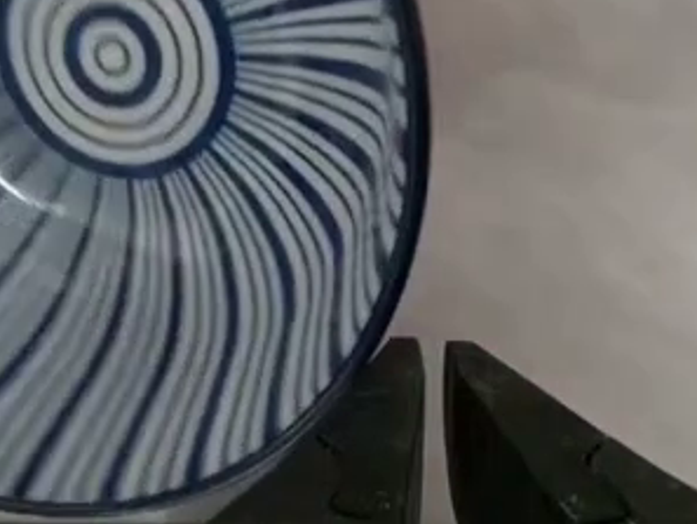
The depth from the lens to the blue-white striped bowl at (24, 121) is 15 centimetres.
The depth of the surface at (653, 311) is 15 centimetres.
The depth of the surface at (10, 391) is 15 centimetres.
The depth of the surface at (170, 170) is 15 centimetres.
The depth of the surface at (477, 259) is 15 centimetres.
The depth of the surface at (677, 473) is 16 centimetres.
